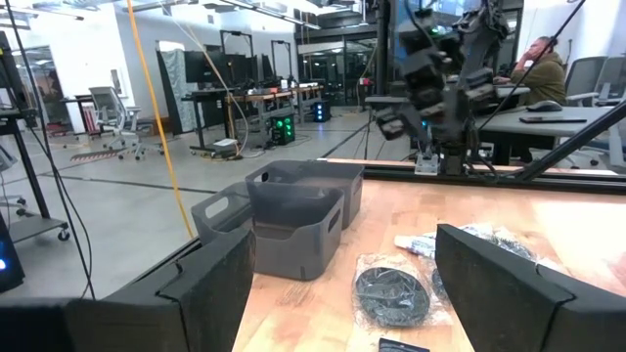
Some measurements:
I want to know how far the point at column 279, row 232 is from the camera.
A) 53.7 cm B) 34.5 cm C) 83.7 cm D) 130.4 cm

A

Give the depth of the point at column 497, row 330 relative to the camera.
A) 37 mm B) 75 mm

B

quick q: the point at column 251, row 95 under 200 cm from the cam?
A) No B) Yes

A

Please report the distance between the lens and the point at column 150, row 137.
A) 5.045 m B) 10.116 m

A

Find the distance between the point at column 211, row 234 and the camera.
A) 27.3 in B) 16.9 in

B

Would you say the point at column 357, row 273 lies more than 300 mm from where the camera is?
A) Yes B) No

A

